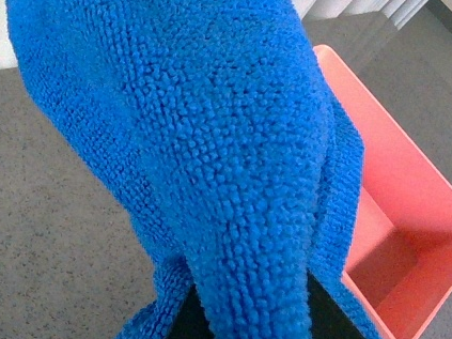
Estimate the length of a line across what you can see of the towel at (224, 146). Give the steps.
Physical size ≈ 8.1 cm
Edge pixels: (90, 167), (353, 127)
Apparent size = √((353 − 90)² + (167 − 127)²) = 266 px
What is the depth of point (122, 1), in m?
0.102
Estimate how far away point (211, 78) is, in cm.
8.5
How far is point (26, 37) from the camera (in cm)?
12.6
